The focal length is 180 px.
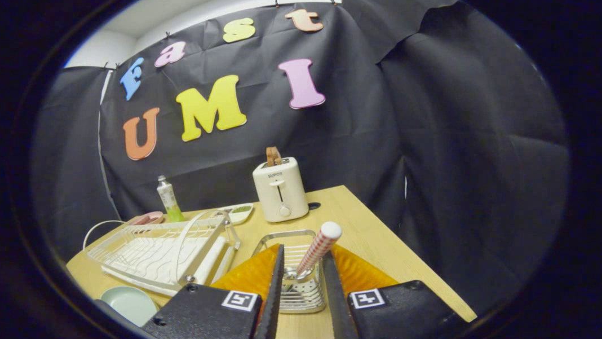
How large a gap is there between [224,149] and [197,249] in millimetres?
539

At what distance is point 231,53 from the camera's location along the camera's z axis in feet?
2.27

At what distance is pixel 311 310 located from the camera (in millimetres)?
139

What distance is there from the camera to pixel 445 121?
0.44 metres

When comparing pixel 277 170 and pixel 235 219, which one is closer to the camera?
pixel 277 170

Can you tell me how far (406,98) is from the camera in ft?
2.06

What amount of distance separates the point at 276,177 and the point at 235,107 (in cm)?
51.1

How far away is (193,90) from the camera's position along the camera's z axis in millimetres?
701

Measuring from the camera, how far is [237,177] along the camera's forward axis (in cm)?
76.7

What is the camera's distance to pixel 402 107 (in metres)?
0.68

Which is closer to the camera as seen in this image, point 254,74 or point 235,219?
point 235,219

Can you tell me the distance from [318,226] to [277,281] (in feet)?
1.05

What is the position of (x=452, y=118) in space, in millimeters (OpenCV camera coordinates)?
(486, -195, 406)

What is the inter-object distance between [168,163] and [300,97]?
738 mm

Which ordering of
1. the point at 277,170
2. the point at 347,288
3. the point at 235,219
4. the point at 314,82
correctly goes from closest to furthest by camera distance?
the point at 347,288
the point at 277,170
the point at 235,219
the point at 314,82

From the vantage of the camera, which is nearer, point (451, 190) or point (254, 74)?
point (451, 190)

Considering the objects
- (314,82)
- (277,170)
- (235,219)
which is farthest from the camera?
(314,82)

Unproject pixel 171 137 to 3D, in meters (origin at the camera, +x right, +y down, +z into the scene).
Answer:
(-0.644, -0.189, 0.718)

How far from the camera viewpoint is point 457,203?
44.7cm

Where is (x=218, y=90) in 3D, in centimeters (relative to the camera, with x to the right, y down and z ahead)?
(-38.7, -43.1, 71.8)

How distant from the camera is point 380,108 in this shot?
756 millimetres

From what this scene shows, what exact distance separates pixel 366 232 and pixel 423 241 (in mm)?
629

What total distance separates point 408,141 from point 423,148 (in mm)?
109
